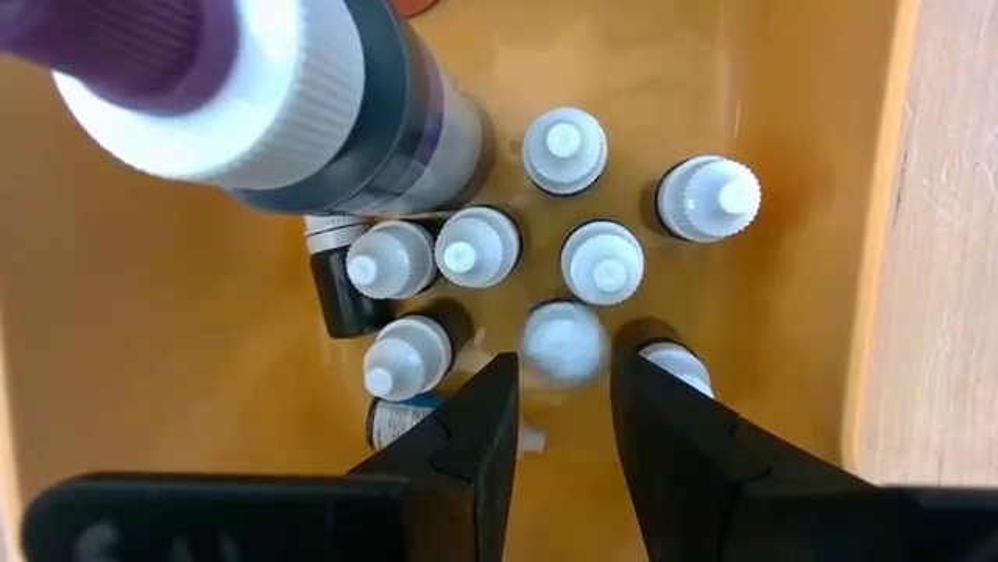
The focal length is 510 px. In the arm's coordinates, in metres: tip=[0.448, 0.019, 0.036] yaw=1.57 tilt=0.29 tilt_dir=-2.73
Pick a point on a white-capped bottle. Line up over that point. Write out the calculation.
White-capped bottle: at (562, 342)
Spot straight below the gripper: (550, 369)
Error right in the picture ≈ 0.002 m
Error up in the picture ≈ 0.006 m
Picture right, in the arm's axes = (cos(yaw), sin(yaw)) = (cos(1.57), sin(1.57)) = (0.001, 1.000)
Picture up, in the arm's axes = (-sin(yaw), cos(yaw)) = (-1.000, 0.001)
Move = error right × picture right + error up × picture up = 0.002 × (0.001, 1.000) + 0.006 × (-1.000, 0.001) = (-0.006, 0.002) m
Goal = tip + move = (0.448, 0.019) + (-0.006, 0.002) = (0.442, 0.021) m
Length of the move = √((-0.006)² + 0.002²) = 0.006 m
Lined up to begin with (within 0.02 m)? 0.006 < 0.02, so yes
